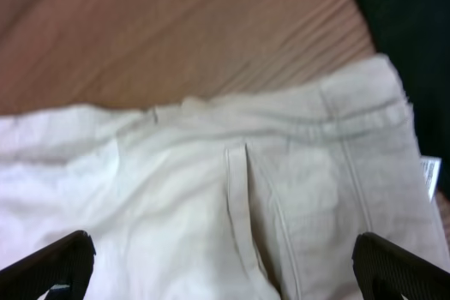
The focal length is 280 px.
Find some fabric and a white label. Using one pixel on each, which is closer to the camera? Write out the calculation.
Fabric: at (224, 191), depth ≈ 25.8 cm
White label: at (429, 162), depth ≈ 20.2 cm
Depths: 20.2 < 25.8
Answer: white label
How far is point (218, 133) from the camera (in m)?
0.265
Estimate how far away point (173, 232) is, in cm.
27.1
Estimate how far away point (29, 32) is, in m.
0.370
